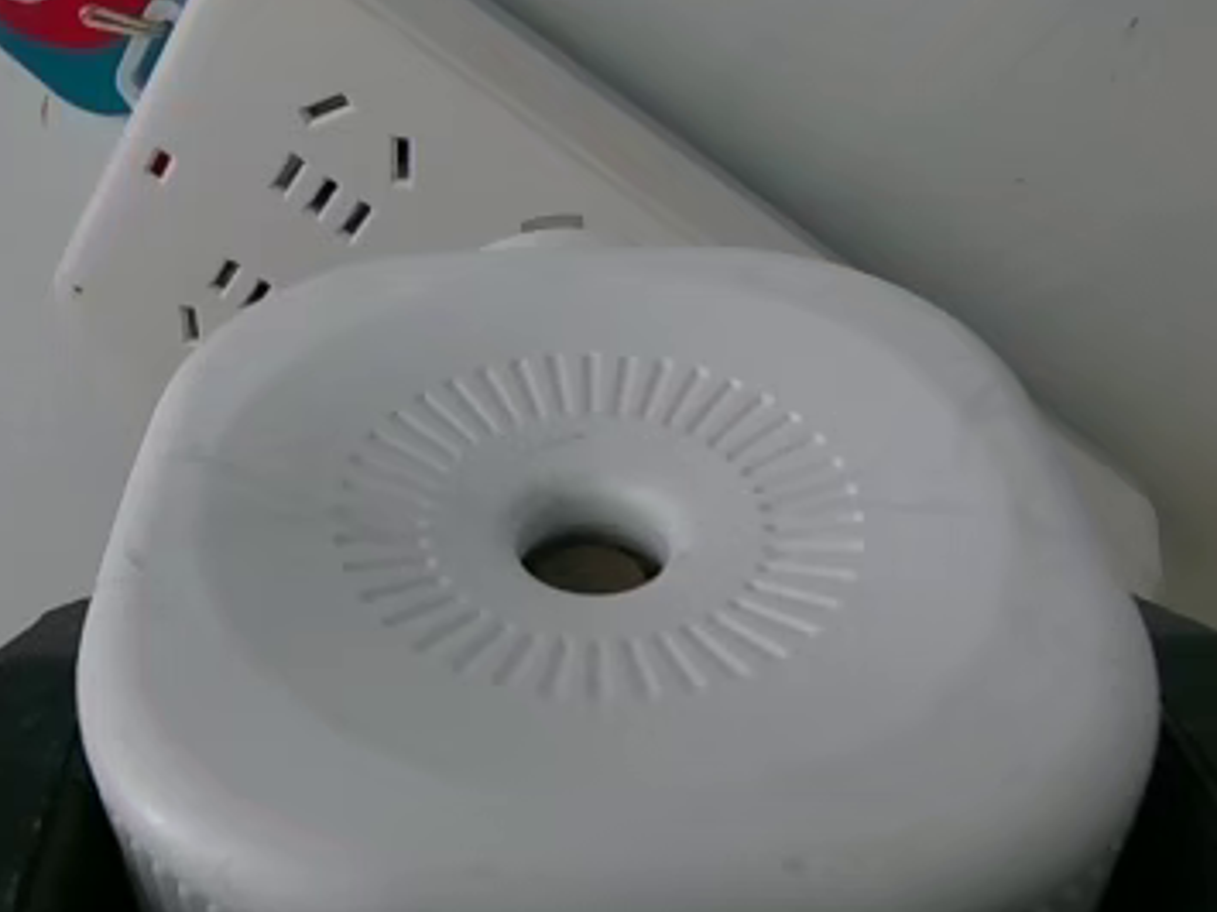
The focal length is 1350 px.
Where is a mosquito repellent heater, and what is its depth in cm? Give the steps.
Position in the image: (615, 670)
Endpoints: (94, 768), (1146, 768)
Size in pixels = 1146 - 94 = 1052 px
True size ≈ 5.0 cm
Distance from the camera = focal length · true size / size in pixels = 1350 · 5.0 / 1052 = 6.4 cm
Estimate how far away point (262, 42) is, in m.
0.16
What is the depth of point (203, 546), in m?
0.07
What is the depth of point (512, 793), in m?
0.06
